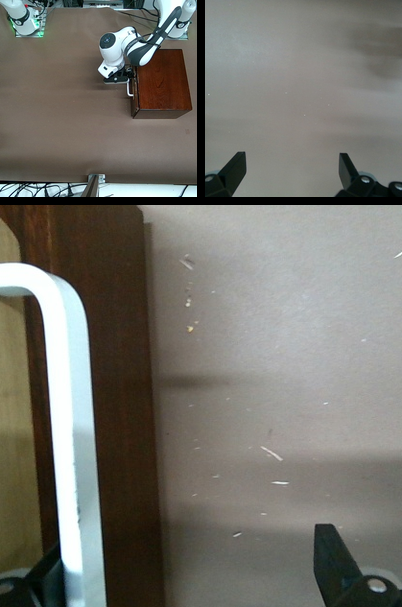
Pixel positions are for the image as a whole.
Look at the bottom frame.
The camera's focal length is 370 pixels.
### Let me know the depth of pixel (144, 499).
about 25.2 cm

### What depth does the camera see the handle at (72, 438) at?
about 12.2 cm

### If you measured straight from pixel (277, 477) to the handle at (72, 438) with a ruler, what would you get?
about 16.6 cm

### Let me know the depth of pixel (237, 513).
about 26.5 cm

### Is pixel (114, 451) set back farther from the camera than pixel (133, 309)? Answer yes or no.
no

